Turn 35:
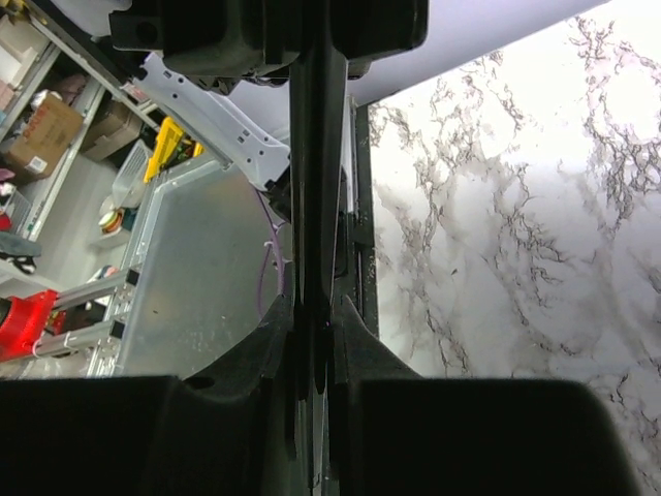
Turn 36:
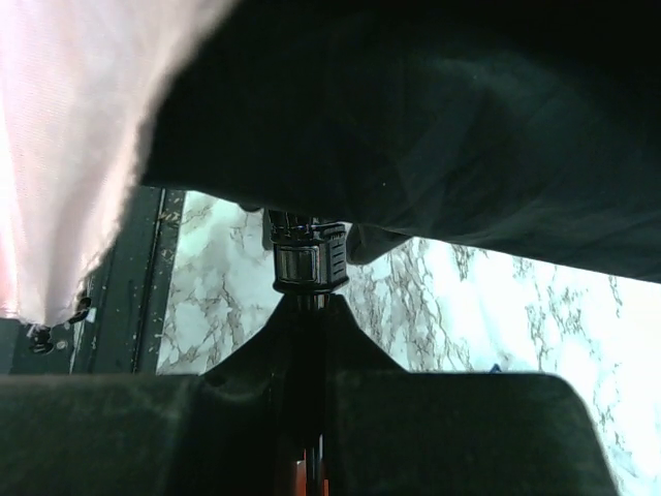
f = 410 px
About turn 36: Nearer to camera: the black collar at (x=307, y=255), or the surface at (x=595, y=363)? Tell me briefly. Closer: the black collar at (x=307, y=255)
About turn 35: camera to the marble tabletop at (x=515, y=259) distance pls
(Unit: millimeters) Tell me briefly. 474mm from the camera.
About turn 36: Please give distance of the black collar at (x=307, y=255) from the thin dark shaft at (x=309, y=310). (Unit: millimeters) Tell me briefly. Somewhere around 16mm.
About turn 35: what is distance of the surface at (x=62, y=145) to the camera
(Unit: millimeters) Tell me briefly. The camera is 2122mm from the surface at (x=62, y=145).
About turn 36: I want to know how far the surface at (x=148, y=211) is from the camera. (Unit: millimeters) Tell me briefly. Approximately 503mm.
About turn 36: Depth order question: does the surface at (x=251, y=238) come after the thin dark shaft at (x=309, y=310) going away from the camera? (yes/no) yes
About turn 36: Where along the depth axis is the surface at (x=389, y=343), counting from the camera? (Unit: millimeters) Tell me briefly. 519mm, roughly.
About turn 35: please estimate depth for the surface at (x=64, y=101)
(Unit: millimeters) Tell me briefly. I'd estimate 2302mm.
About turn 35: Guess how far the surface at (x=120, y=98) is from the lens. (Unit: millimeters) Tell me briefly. Approximately 2382mm.
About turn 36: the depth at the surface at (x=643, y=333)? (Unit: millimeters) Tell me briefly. The camera is 596mm from the surface at (x=643, y=333).
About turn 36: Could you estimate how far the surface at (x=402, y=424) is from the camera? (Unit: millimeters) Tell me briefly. Estimated at 31mm.
